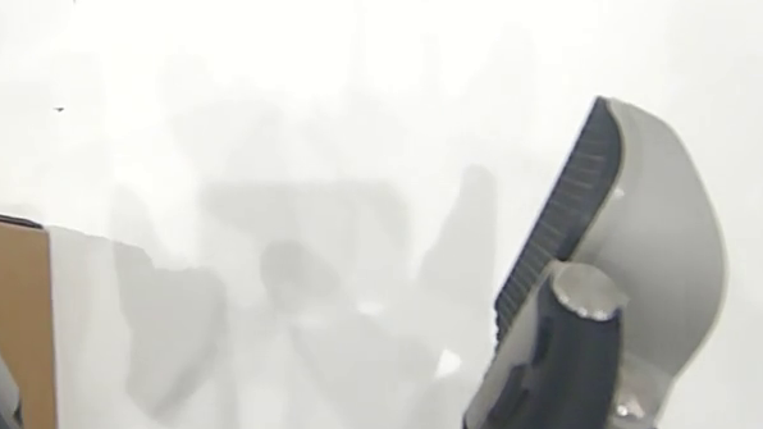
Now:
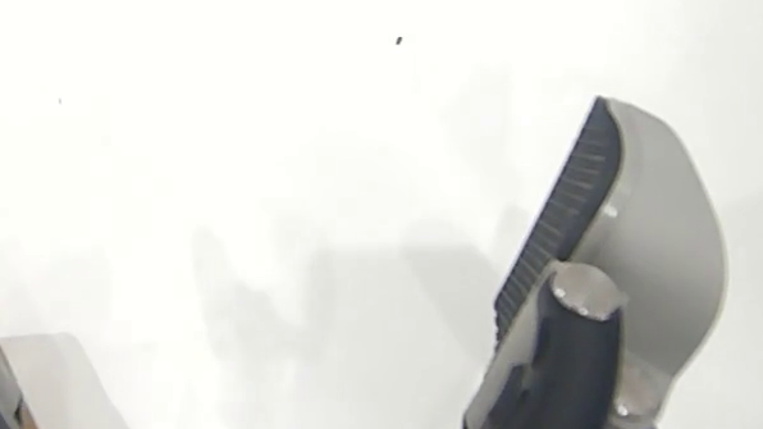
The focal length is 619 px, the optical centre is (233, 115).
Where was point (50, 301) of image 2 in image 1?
[172, 126]
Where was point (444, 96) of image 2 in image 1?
[754, 36]
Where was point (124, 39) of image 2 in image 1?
out of view
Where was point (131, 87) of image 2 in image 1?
out of view
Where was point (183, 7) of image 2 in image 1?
out of view
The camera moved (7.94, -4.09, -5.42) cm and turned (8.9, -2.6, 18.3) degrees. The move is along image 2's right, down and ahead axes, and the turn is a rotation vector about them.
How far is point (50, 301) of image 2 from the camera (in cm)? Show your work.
Same point in image 1: (172, 126)
Lens distortion: small
With the camera's turn undone = (172, 126) rotated by (-8.9, 2.6, -18.3) degrees = (221, 236)
Parallax in x = 221 - 50 = 171 px
Pixels from centre = 221 - 233 = -12 px
Depth = (focal length × move right - pixels from centre × move ahead) / parallax = (619 × 7.94 - (-12) × (-5.42)) / 171 = (4914.86 - 65.04) / 171 = 4849.82 / 171 = 28.4 cm
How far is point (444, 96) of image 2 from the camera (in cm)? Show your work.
Same point in image 1: (754, 36)
Lens distortion: small
With the camera's turn undone = (754, 36) rotated by (-8.9, 2.6, -18.3) degrees = (750, -35)
Parallax in x = 750 - 444 = 306 px
Pixels from centre = 750 - 233 = 517 px
Depth = (focal length × move right - pixels from centre × move ahead) / parallax = (619 × 7.94 - 517 × (-5.42)) / 306 = (4914.86 - (-2802.14)) / 306 = 7717 / 306 = 25.2 cm
